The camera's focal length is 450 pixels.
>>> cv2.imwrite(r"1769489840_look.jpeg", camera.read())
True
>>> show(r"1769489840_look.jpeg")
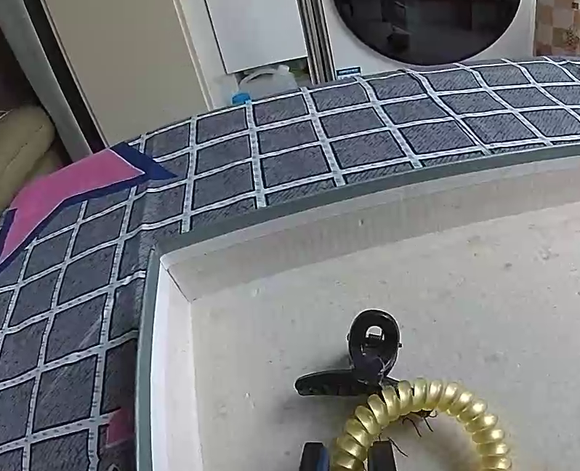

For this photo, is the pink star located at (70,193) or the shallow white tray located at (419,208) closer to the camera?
shallow white tray
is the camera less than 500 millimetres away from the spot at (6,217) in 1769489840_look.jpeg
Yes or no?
Yes
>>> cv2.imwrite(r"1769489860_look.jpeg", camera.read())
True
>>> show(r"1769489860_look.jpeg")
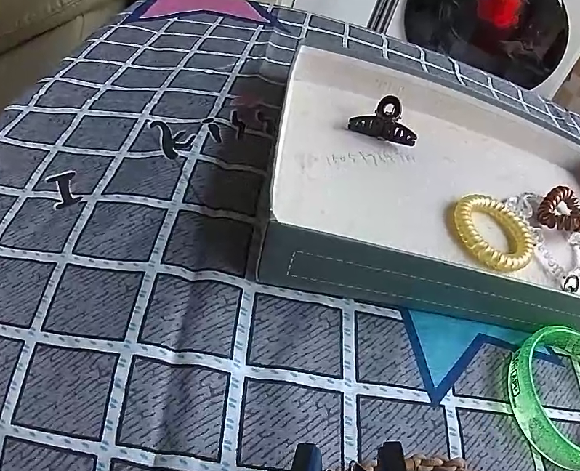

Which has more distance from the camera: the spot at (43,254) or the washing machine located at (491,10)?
washing machine located at (491,10)
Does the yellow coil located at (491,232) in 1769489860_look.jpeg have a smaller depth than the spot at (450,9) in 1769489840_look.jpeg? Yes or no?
Yes
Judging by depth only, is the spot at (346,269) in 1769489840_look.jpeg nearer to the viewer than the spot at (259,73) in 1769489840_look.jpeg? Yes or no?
Yes
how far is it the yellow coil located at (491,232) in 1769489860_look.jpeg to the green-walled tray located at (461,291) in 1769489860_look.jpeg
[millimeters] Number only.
84
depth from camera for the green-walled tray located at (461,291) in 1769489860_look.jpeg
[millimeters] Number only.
182
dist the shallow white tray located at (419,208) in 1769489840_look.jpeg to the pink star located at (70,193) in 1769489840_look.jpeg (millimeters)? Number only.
266
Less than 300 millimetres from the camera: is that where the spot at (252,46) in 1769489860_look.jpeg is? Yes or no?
No
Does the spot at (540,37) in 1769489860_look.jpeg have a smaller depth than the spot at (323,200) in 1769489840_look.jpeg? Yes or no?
No
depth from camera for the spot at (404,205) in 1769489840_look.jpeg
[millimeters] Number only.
183
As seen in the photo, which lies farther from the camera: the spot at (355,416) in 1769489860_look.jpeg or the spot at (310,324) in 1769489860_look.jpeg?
spot at (310,324) in 1769489860_look.jpeg
